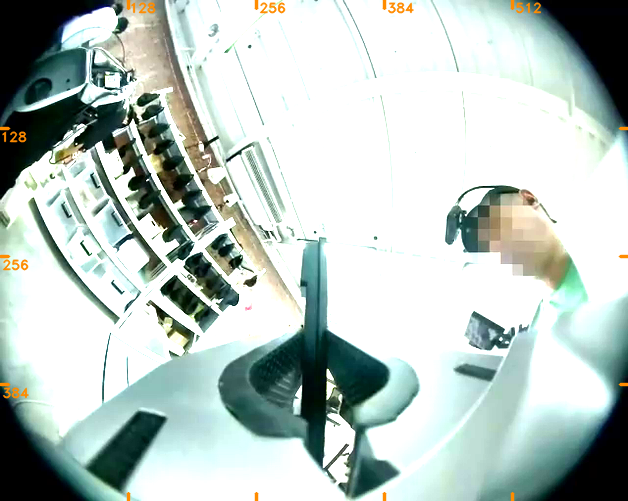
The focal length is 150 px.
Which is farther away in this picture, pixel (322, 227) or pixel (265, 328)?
pixel (265, 328)

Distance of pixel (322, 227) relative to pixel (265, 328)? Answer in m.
3.15 m

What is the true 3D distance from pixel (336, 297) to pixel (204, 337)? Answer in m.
3.14 m

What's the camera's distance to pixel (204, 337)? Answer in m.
1.76 m

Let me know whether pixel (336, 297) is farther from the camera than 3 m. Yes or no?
yes

